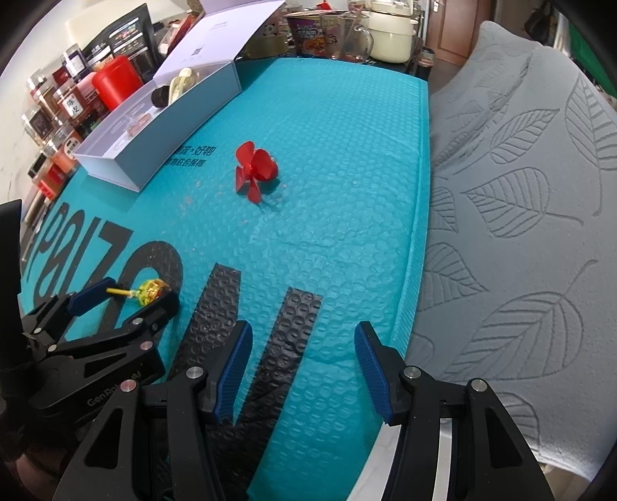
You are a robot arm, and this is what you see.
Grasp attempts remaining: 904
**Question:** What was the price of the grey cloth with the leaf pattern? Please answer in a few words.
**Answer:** The photo cannot show that.

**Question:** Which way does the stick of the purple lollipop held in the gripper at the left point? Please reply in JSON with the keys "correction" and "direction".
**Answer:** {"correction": "The lollipop is not purple; its wrapper is mostly yellow.", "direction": "left"}

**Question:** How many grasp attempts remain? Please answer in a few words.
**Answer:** 904 grasp attempts.

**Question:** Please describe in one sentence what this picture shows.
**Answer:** Black gripper fingers with blue pads reach over a teal padded surface bearing a red propeller-shaped object, with an open box and jars at the upper left, a grey leaf-patterned cloth at the right, and a wrapped lollipop held by another gripper at the left.

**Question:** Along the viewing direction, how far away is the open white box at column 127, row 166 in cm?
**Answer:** around 19.1 centimeters

